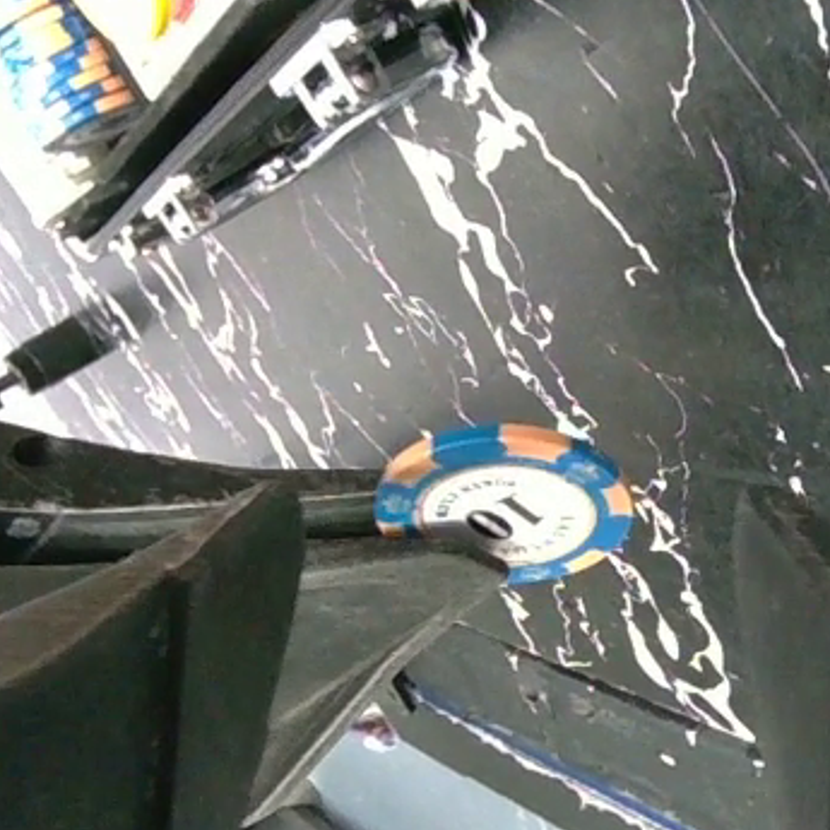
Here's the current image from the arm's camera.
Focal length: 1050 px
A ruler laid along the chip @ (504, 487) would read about 3.8cm.
